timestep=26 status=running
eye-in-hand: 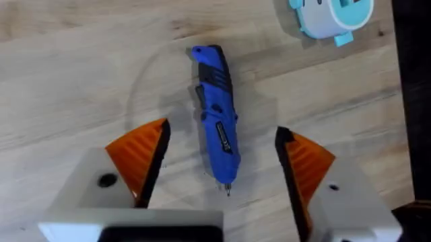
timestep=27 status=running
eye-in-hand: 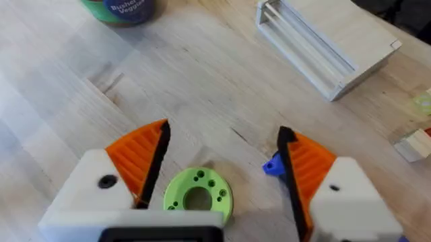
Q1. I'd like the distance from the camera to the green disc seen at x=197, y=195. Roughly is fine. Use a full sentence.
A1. Relative to the camera, the green disc seen at x=197, y=195 sits at a depth of 33 cm.

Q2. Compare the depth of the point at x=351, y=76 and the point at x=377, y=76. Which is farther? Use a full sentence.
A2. Of the point at x=351, y=76 and the point at x=377, y=76, the one farther from the camera is the point at x=377, y=76.

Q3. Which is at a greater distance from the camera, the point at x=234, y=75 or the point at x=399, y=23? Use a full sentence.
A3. Of the point at x=234, y=75 and the point at x=399, y=23, the one with the larger depth is the point at x=399, y=23.

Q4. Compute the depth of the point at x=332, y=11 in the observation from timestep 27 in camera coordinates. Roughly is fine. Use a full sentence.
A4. Seen from the camera, the point at x=332, y=11 in the observation from timestep 27 lies at a depth of 37 cm.

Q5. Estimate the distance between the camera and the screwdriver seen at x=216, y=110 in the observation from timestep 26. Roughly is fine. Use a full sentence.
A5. The screwdriver seen at x=216, y=110 in the observation from timestep 26 lies at roughly 35 cm from the camera.

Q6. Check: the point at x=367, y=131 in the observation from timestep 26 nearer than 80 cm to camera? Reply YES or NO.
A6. YES

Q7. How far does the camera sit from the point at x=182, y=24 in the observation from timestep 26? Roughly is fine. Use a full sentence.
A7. As far as I can tell, the point at x=182, y=24 in the observation from timestep 26 is 36 cm from the camera.

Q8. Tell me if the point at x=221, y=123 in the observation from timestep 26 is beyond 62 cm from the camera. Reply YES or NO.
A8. NO

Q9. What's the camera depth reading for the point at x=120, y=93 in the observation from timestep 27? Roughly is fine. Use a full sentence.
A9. Measured from the camera, the point at x=120, y=93 in the observation from timestep 27 is 40 cm away.

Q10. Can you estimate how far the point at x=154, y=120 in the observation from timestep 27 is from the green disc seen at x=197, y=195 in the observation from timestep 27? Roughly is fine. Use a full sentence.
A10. The point at x=154, y=120 in the observation from timestep 27 lies at a distance from the green disc seen at x=197, y=195 in the observation from timestep 27 of about 13 cm.

